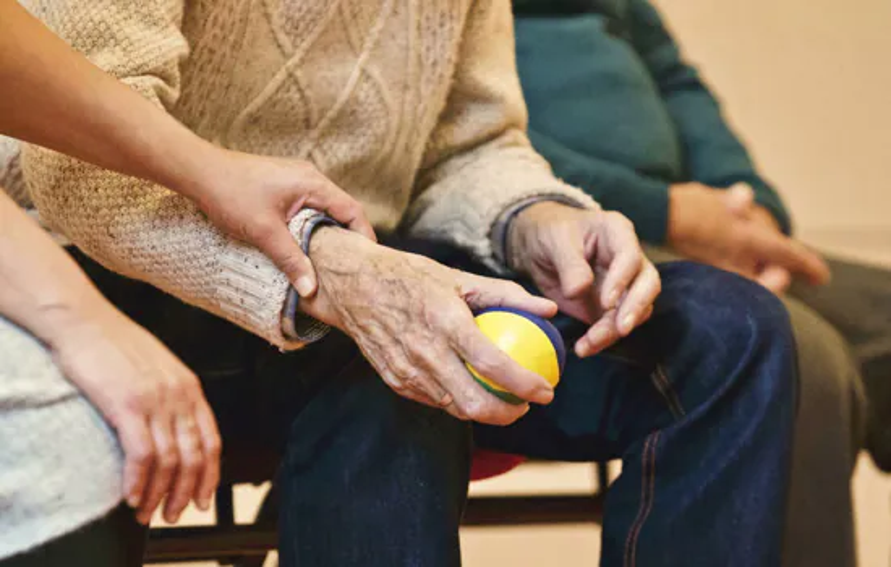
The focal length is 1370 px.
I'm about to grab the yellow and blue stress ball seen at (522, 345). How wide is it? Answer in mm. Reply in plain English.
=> I'd estimate 65 millimeters.
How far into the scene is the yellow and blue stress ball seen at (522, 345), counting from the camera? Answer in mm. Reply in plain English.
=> Close to 855 millimeters.
